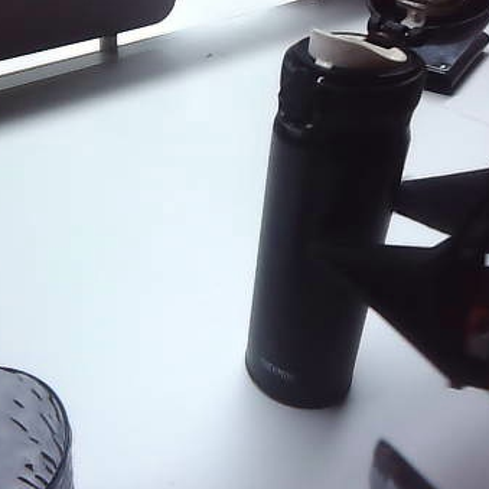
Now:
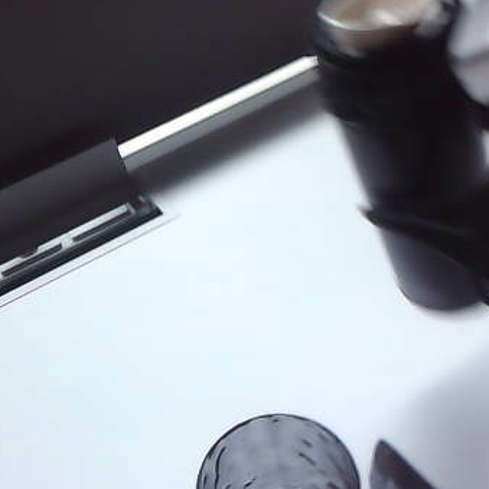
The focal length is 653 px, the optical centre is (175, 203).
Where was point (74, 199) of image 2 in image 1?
out of view
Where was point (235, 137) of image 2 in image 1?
[1, 106]
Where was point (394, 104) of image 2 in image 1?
moved
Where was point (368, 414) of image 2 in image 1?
[102, 388]
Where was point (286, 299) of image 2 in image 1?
[30, 269]
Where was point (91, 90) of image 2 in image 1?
out of view
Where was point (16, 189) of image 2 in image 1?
out of view
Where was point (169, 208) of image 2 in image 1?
out of view
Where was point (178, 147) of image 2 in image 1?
out of view
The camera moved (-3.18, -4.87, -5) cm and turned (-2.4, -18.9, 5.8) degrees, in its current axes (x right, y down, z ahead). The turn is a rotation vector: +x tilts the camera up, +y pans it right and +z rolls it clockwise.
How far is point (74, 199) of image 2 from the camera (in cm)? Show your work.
In image 1: out of view, so can't triangulate
Estimated depth ≈ 73.2 cm
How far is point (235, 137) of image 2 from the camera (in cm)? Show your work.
In image 1: (1, 106)
Lens distortion: small
Without the rotation = (1, 106) rotated by (2.4, 18.9, -5.8) degrees = (210, 88)
Shift in y = 88 − 137 = -49 px
Pixels from centre = 88 − 203 = -115 px
Depth = (focal length × move down − pixels from centre × move ahead) / shift = (653 × (-4.87) − (-115) × (-5)) / (-49) = (-3180.11 − 575) / (-49) = -3755.11 / (-49) = 76.6 cm
